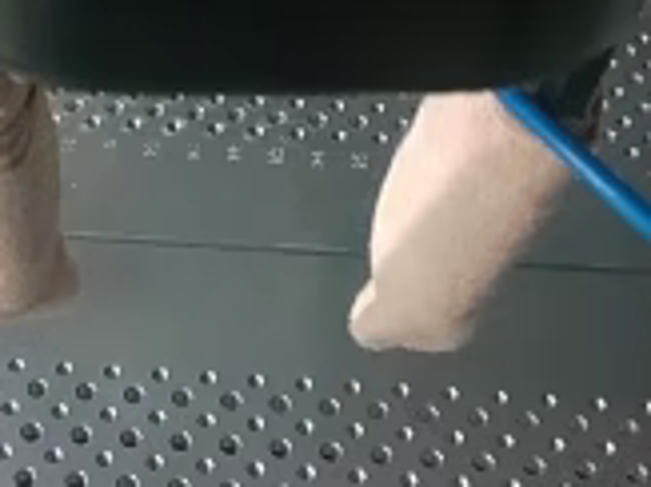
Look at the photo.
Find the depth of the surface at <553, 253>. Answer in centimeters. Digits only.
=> 56.7
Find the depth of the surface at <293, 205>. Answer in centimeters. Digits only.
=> 56.2
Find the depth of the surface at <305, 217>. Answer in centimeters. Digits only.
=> 56.0
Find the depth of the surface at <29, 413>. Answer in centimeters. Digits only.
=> 48.0
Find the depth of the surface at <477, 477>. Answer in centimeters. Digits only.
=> 49.3
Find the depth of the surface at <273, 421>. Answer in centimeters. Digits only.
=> 49.4
